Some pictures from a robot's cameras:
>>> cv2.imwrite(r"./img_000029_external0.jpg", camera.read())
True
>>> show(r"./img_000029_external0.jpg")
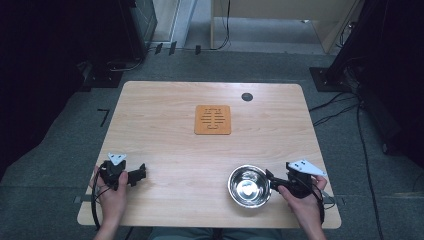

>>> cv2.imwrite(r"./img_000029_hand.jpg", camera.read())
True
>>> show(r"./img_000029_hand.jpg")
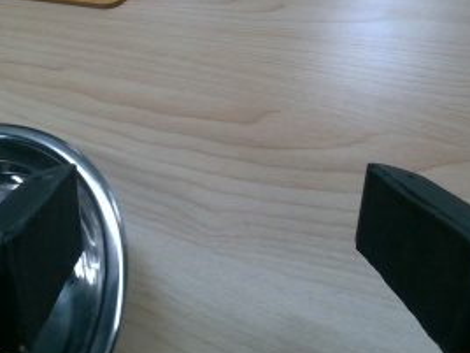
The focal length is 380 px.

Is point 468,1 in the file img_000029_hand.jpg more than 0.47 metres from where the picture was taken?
no
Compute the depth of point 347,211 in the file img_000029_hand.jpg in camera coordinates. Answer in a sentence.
The distance between the camera and point 347,211 in the file img_000029_hand.jpg comes out to 0.175 metres.
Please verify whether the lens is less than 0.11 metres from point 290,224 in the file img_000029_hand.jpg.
no
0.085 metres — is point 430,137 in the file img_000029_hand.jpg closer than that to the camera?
no
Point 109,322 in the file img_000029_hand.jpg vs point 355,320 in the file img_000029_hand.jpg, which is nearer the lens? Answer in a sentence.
Between point 355,320 in the file img_000029_hand.jpg and point 109,322 in the file img_000029_hand.jpg, the nearer to the camera turns out to be point 109,322 in the file img_000029_hand.jpg.
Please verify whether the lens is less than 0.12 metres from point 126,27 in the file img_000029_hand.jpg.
no
